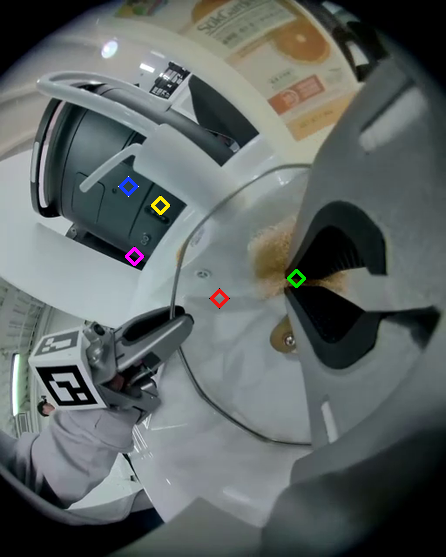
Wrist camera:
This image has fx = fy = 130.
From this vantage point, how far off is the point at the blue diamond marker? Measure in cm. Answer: The distance between the lens and the point at the blue diamond marker is 28.4 cm.
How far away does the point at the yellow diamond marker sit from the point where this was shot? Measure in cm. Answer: Along the camera's viewing axis, the point at the yellow diamond marker is 35.0 cm out.
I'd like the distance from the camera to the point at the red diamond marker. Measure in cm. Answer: The point at the red diamond marker appears at a camera distance of 26.3 cm.
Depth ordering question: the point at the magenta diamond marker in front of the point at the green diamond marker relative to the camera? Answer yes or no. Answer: No.
